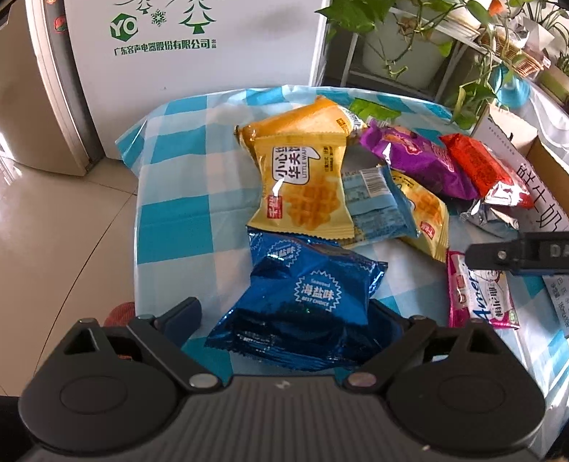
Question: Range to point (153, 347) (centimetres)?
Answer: 7.1 cm

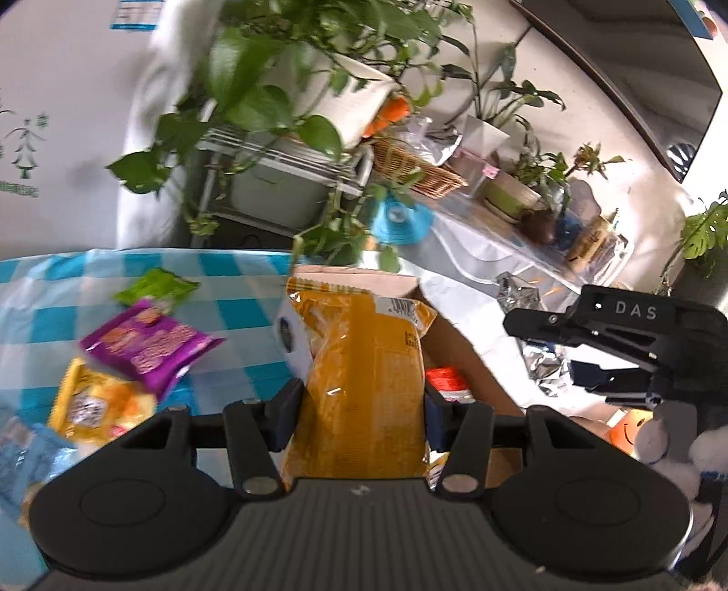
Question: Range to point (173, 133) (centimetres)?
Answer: 34.6 cm

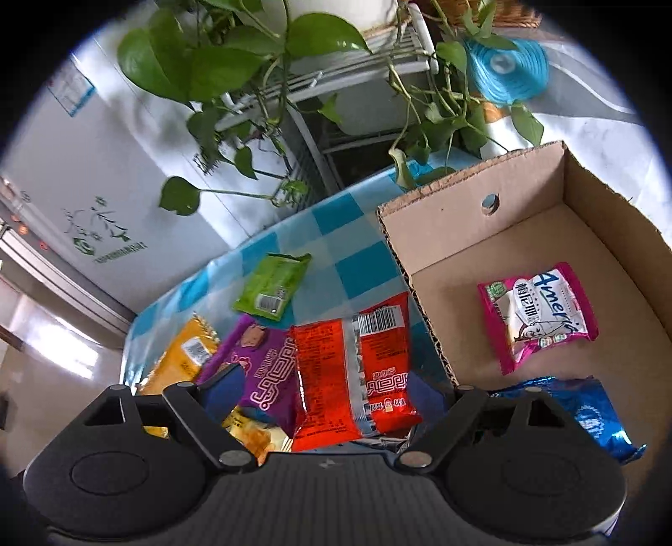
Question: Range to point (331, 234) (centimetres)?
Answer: 36.8 cm

